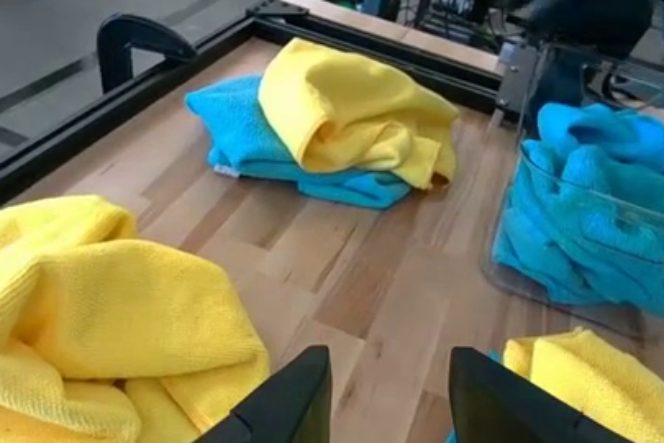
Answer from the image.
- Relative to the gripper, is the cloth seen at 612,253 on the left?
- nope
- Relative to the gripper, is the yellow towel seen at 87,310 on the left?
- yep
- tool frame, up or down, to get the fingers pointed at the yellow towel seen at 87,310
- Go down.
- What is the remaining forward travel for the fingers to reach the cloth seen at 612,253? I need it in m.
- About 0.237 m, forward only.
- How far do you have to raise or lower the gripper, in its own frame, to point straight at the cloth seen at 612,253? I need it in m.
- You'd move 0.046 m down.
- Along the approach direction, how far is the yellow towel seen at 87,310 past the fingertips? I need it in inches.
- Looks like 5.8 in.
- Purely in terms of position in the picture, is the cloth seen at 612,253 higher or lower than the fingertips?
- In the picture, the cloth seen at 612,253 appears higher than the fingertips.
